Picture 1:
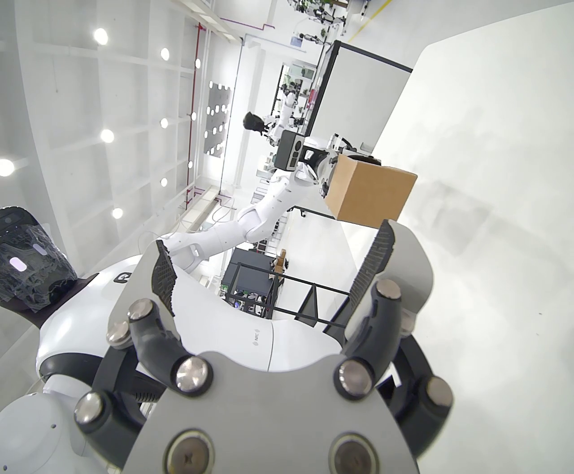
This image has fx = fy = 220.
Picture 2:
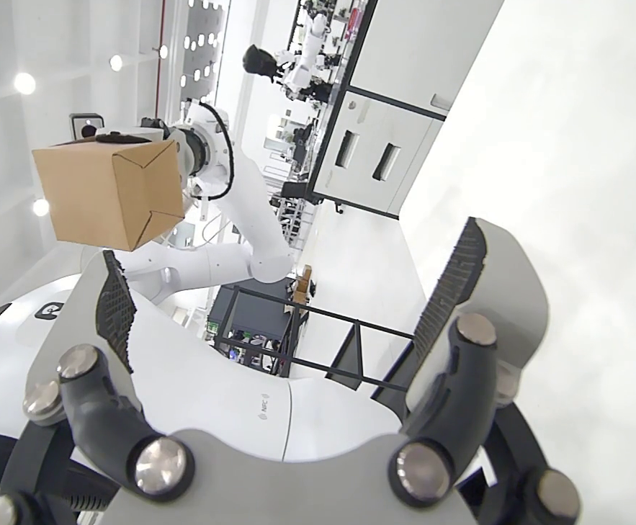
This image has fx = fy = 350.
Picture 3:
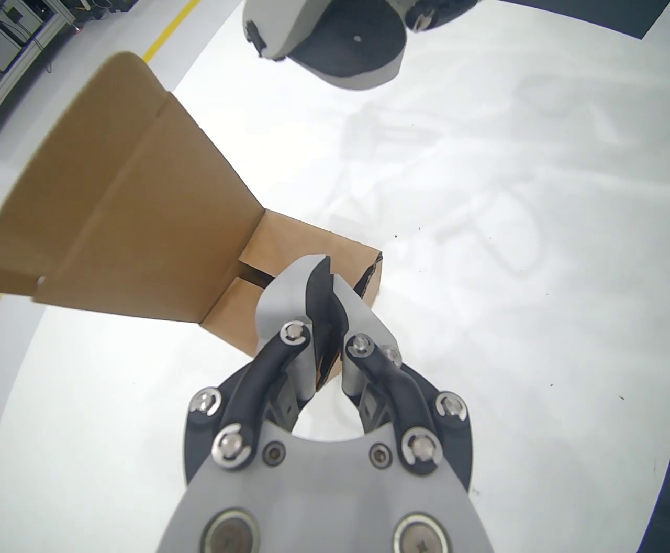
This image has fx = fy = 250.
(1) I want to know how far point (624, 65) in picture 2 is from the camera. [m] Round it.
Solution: 0.3
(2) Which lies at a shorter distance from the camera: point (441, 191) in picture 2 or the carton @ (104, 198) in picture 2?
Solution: carton @ (104, 198) in picture 2
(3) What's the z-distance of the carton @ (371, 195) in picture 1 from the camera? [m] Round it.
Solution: 0.3
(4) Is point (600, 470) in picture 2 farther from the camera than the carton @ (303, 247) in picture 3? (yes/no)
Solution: yes
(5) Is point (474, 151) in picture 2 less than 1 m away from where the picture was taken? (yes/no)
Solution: yes
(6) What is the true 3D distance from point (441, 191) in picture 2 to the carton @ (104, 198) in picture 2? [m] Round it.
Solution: 0.6
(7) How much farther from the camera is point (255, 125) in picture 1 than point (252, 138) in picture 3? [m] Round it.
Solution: 2.0
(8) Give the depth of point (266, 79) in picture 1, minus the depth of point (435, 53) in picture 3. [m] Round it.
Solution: 5.4
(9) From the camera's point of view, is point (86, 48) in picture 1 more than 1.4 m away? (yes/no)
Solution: yes
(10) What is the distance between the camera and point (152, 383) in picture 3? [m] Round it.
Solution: 0.2
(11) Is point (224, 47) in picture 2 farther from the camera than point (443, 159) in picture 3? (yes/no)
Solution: yes
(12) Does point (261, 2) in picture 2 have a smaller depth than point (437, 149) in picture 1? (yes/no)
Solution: no
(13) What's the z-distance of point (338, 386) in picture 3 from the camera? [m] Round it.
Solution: 0.2
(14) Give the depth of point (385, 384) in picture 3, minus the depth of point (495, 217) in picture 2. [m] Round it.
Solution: -0.4
